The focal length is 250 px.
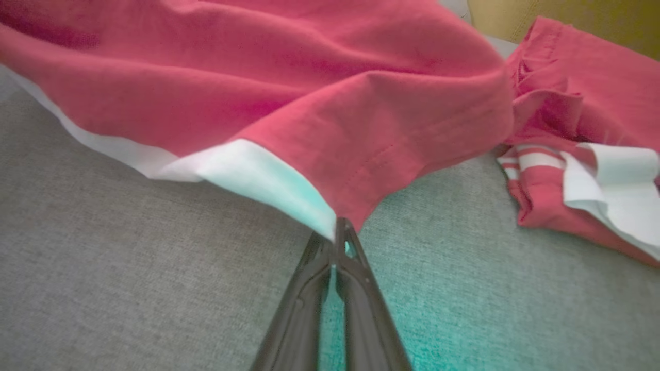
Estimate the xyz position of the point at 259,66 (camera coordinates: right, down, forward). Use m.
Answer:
(-0.028, -0.055, 0.098)

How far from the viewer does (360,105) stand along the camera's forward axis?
3.62 inches

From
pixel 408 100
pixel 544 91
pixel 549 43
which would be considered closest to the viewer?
pixel 408 100

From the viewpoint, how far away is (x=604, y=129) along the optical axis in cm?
12.2

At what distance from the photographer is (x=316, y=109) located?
0.09 metres

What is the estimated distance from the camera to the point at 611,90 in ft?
0.46

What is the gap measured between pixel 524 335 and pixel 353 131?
0.352 feet

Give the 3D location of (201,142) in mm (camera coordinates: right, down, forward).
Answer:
(-53, -26, 104)

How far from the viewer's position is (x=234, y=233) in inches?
4.28

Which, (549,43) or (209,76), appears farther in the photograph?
(549,43)

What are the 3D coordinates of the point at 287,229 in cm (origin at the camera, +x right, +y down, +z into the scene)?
(-1.9, 1.0, 11.1)

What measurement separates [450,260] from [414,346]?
4.0 cm

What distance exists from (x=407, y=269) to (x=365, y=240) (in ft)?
0.07

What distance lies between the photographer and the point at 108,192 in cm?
11.4

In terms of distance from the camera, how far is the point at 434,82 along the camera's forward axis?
0.09 m

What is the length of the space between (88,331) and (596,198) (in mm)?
211

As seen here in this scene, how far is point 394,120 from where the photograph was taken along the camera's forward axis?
97 millimetres

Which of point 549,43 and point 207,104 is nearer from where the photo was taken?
point 207,104

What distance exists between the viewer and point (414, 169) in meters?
0.11

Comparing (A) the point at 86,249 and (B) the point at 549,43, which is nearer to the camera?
(A) the point at 86,249

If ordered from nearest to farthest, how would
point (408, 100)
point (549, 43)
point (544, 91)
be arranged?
point (408, 100) → point (544, 91) → point (549, 43)

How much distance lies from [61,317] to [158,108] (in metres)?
0.09

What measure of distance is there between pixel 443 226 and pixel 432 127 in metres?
0.05
